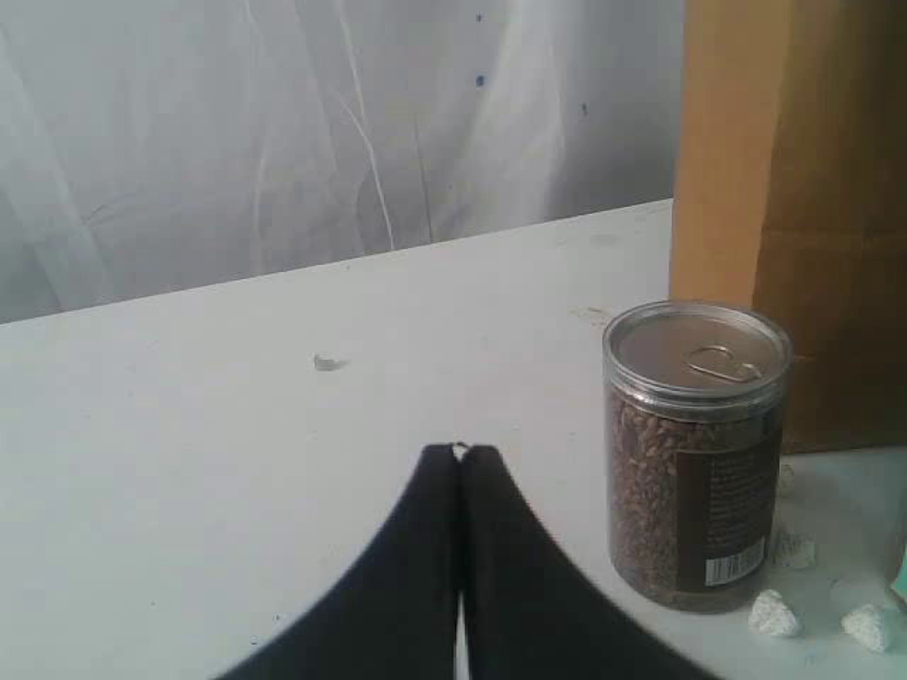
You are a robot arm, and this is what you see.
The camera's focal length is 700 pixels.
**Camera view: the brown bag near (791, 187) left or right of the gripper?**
right

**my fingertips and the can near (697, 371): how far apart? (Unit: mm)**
177 mm

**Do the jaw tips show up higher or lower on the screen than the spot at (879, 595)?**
higher

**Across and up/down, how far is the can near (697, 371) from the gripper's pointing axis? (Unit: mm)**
93 mm to the right; 45 mm down

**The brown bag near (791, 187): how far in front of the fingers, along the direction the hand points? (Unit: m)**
0.199 m

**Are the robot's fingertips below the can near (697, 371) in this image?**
yes

